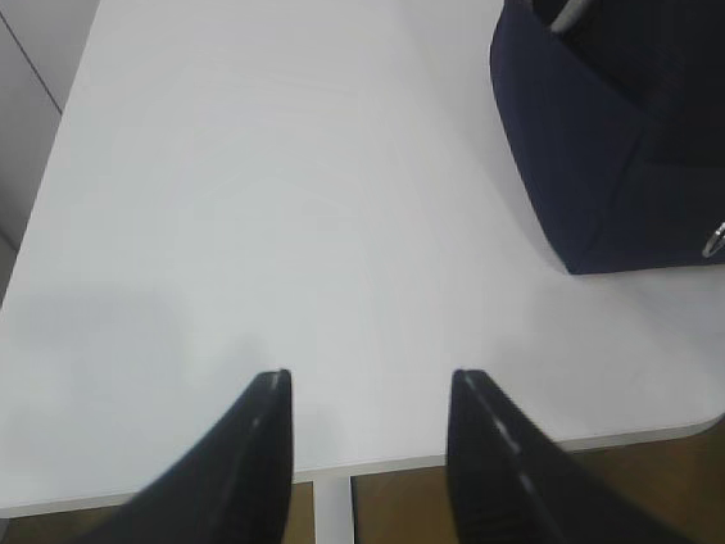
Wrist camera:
(1) Point to the lunch bag, then give the depth in metres.
Solution: x=628, y=128, 0.27 m
